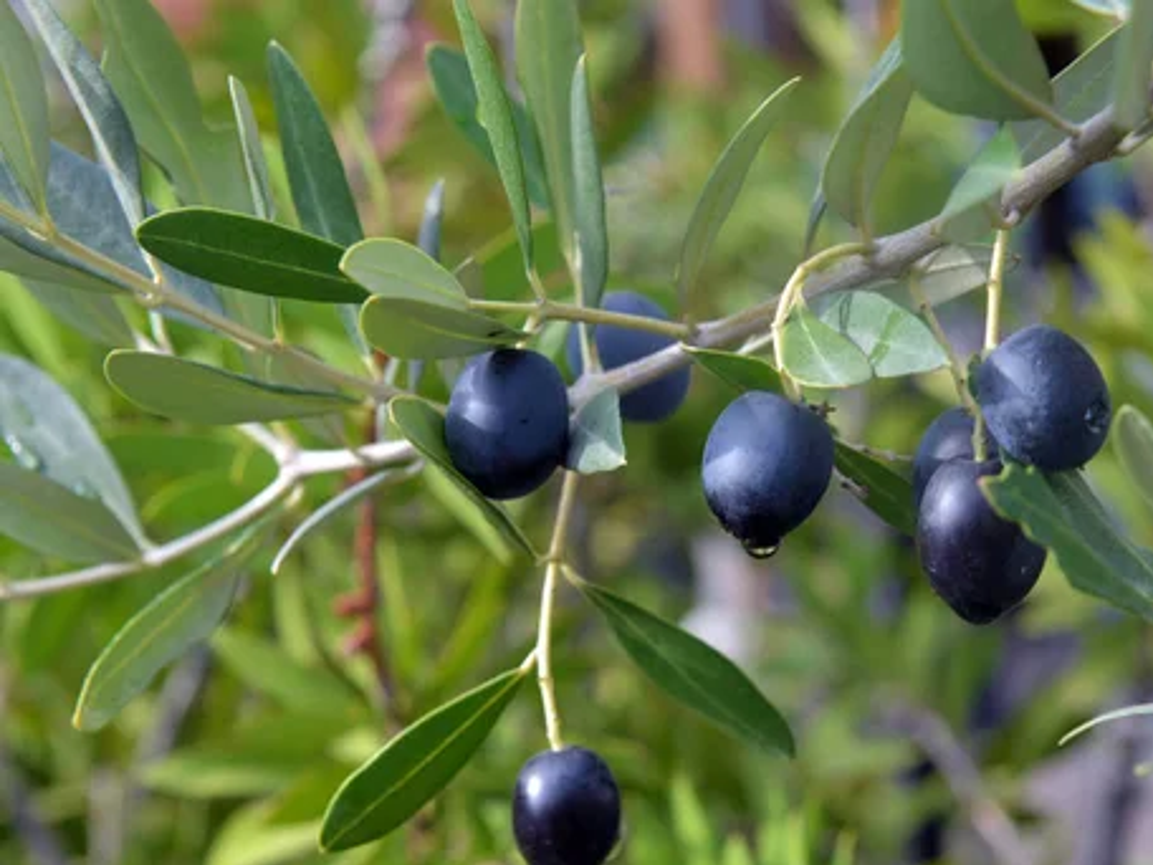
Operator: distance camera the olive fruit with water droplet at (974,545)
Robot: 0.296 m
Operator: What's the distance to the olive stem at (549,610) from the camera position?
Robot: 0.333 m
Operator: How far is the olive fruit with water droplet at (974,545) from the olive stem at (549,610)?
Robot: 0.070 m
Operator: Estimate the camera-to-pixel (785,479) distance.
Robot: 0.302 m
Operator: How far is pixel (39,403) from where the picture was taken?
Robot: 0.382 m
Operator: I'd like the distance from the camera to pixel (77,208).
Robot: 0.333 m
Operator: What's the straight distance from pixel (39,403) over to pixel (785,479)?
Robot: 0.149 m
